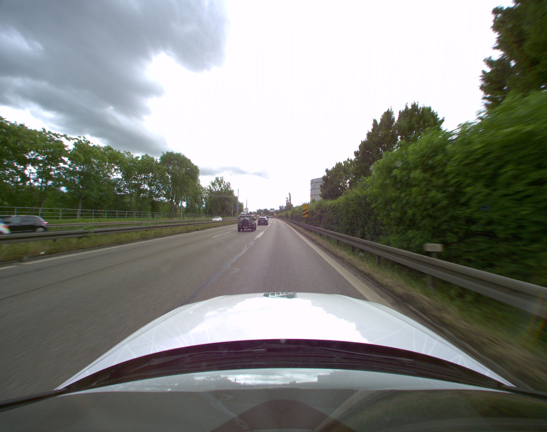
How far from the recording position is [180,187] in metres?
47.8

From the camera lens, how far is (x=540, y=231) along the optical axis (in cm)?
262

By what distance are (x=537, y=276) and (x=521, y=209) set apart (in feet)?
2.94

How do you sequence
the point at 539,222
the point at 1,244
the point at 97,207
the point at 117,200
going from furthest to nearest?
the point at 117,200
the point at 97,207
the point at 1,244
the point at 539,222

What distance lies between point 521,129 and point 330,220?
11.5 m

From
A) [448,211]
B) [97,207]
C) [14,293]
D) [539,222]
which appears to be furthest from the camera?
[97,207]

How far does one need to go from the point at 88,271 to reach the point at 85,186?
35.2 m

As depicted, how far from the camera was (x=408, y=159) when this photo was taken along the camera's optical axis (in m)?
4.68

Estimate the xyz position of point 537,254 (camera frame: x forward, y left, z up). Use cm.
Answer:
(257, -326, -49)

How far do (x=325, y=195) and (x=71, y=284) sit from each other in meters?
27.7

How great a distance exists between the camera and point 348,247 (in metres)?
8.44

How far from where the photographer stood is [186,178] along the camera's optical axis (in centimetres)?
4460

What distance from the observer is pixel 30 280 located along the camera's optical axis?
16.7 ft

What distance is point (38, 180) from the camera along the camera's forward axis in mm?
26309

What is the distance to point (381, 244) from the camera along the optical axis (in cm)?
643

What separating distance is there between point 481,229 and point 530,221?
2.93 feet

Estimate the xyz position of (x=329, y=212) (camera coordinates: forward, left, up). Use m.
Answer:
(14.10, -3.59, 0.13)

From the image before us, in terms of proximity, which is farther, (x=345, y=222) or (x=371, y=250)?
(x=345, y=222)

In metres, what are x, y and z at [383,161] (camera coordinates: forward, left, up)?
(5.88, -3.06, 1.51)

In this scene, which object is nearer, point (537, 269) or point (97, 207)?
point (537, 269)

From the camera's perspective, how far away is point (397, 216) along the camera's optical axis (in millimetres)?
5166

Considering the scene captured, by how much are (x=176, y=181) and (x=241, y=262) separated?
152 ft

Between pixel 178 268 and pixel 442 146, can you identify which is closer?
pixel 442 146
